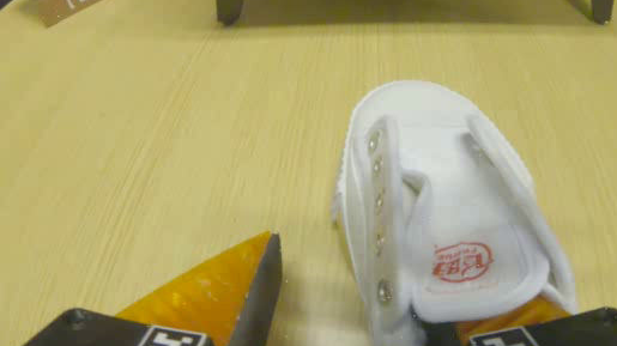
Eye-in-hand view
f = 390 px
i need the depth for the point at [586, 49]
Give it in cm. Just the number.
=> 24.8
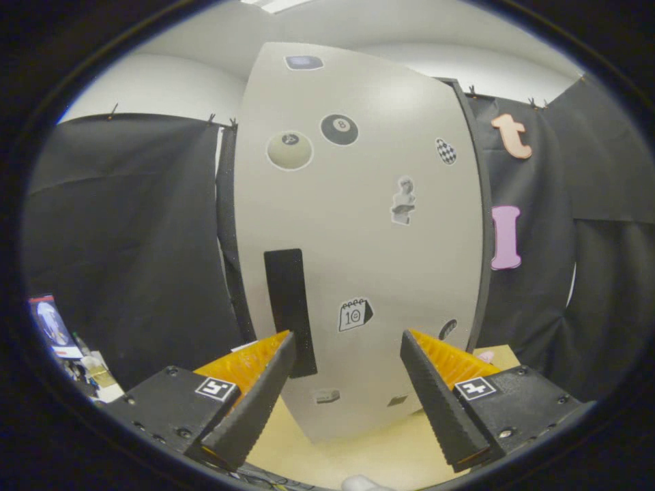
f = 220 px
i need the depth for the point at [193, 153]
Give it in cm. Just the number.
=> 100.8
